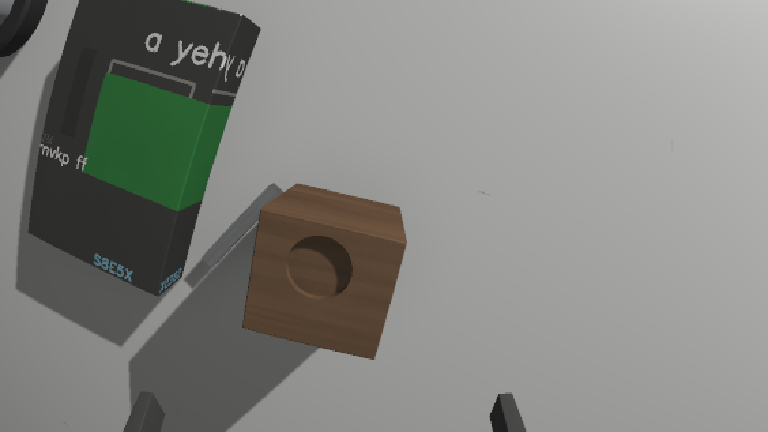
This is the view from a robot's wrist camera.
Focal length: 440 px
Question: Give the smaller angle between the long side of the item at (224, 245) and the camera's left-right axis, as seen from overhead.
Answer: 43°.

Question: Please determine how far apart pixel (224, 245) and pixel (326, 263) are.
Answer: 3.7 inches.

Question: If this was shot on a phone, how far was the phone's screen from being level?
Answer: 12°.

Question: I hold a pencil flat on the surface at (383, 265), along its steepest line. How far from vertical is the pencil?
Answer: 90°.

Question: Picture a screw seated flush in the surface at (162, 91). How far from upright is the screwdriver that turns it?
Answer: 0°.

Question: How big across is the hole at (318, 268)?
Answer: 1.1 inches.

